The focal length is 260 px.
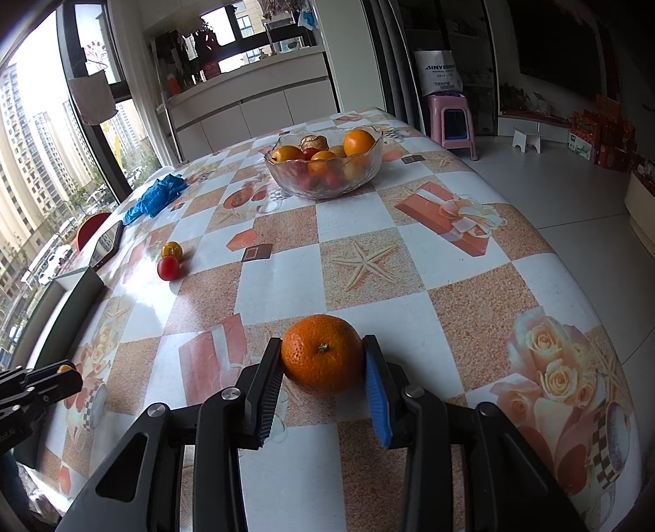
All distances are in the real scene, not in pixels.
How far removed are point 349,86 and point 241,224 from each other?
1.390 meters

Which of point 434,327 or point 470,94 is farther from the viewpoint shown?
point 470,94

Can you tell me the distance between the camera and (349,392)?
11.2cm

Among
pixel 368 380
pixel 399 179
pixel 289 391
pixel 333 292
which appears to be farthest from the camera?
pixel 399 179

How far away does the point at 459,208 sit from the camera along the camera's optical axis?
19.0cm

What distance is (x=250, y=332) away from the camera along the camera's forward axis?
15.1cm

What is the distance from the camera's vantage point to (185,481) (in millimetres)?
83

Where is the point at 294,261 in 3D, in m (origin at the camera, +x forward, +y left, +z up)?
(0.190, 0.025, 0.004)

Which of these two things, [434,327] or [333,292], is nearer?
[434,327]

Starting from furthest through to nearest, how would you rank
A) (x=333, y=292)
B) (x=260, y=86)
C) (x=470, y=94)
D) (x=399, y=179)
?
(x=470, y=94), (x=260, y=86), (x=399, y=179), (x=333, y=292)

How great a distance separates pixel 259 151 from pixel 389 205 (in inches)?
14.04

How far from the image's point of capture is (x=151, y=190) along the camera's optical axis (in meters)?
0.383

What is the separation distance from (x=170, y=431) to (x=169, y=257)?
189mm

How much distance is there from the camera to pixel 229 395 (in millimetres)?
74

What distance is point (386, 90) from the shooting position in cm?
121.5

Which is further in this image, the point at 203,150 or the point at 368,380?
the point at 203,150

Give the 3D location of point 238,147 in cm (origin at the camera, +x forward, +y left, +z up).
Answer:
(54.8, 21.3, 29.1)

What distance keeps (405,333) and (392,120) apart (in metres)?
0.446

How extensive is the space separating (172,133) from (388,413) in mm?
1796

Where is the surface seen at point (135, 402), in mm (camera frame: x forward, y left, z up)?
(121, 133, -92)

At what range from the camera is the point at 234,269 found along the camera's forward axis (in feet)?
0.649

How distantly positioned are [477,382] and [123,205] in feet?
2.622

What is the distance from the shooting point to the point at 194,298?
0.183m
